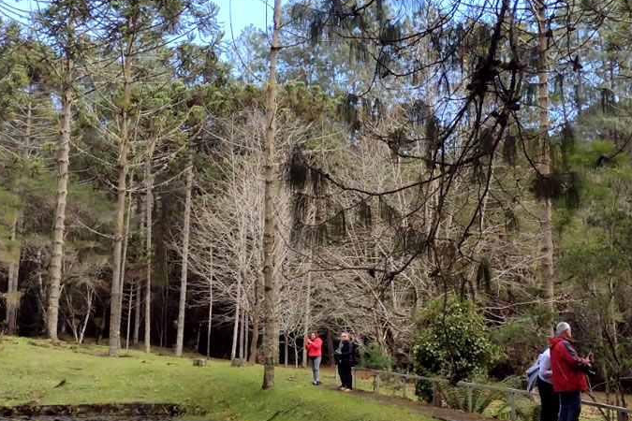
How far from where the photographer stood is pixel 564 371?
8626mm

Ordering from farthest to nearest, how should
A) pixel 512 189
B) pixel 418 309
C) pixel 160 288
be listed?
1. pixel 160 288
2. pixel 418 309
3. pixel 512 189

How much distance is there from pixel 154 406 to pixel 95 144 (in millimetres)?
22342

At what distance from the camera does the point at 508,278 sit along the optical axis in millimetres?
19170

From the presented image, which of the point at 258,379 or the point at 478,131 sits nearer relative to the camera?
the point at 478,131

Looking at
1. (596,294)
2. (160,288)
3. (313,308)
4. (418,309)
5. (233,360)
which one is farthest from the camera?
(160,288)

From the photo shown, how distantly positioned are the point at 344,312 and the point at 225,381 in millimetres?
6048

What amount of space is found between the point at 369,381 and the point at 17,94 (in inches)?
812

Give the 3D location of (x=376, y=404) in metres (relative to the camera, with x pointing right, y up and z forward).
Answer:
(1.14, -3.65, 13.92)

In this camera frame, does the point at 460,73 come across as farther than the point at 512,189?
No

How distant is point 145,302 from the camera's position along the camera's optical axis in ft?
126

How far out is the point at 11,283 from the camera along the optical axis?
112 ft

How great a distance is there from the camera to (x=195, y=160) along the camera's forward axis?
115ft

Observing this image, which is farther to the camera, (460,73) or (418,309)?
(418,309)

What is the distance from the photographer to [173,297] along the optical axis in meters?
43.6

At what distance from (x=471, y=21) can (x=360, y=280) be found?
14.1m

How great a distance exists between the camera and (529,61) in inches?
245

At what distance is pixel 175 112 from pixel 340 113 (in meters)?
24.3

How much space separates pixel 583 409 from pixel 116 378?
12.5 m

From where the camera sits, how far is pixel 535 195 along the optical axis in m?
5.84

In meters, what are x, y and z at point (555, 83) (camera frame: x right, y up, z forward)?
(2.02, 1.07, 6.21)

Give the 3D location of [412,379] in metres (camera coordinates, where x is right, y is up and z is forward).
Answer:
(2.35, -4.12, 18.01)

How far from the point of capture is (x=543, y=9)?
19.5ft
